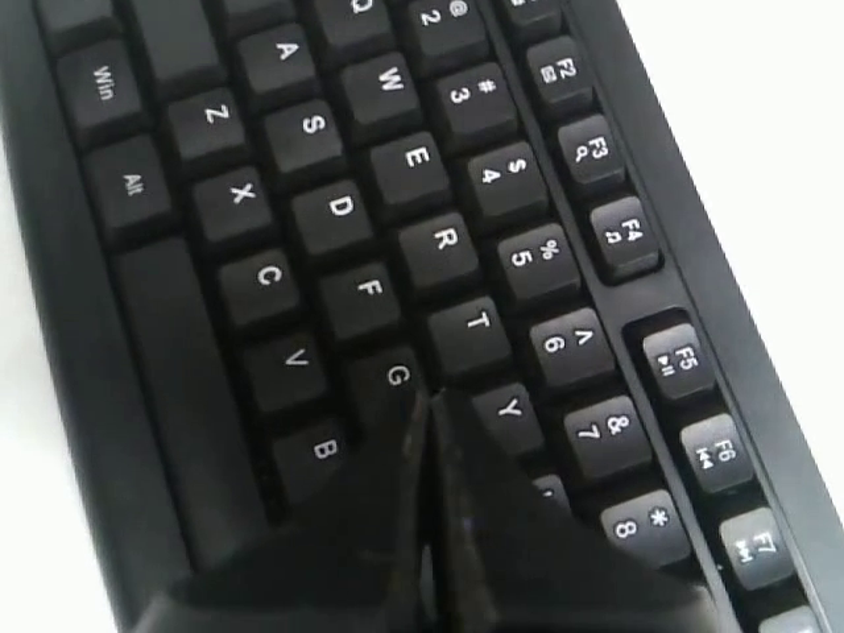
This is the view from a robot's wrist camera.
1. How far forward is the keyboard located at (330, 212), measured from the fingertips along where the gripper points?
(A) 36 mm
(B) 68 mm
(A)
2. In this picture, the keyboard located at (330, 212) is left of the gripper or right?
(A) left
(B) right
(A)
